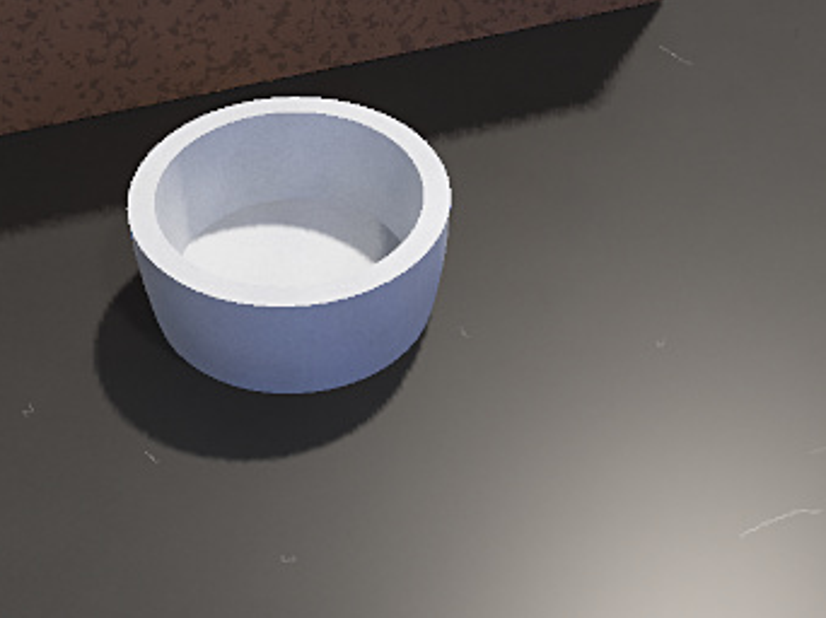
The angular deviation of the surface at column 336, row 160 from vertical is 5°.
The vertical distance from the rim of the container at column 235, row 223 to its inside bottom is 2.0 cm.
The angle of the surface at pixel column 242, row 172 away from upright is 6°.
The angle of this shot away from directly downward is 45°.
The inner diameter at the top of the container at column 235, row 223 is 4.7 cm.
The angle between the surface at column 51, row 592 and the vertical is 90°.
